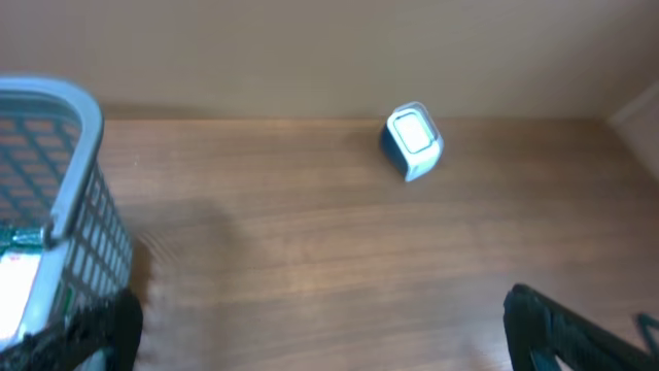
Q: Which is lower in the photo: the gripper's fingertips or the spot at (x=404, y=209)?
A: the gripper's fingertips
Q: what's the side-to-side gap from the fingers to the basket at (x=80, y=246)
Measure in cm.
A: left by 22.8
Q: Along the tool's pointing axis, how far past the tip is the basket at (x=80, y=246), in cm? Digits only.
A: 17.5
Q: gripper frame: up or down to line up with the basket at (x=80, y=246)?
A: down
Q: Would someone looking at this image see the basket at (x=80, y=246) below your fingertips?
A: no
